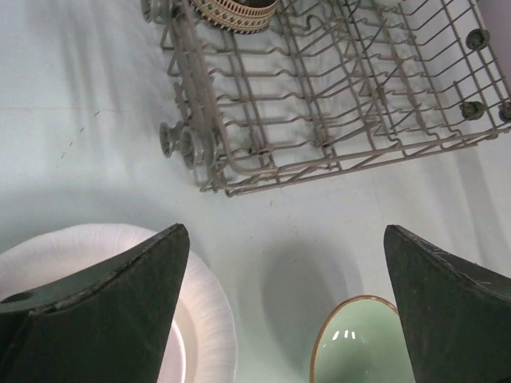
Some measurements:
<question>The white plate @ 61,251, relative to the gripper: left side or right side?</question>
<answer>Left.</answer>
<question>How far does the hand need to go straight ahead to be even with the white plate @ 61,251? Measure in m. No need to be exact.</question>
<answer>Approx. 0.03 meters.</answer>
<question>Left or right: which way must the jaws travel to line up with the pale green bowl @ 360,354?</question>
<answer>Right.</answer>
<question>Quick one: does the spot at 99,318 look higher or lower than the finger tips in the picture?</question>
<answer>Lower.</answer>
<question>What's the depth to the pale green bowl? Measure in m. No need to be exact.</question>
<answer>Approx. 0.33 meters.</answer>
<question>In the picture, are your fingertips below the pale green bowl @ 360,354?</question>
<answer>No.</answer>
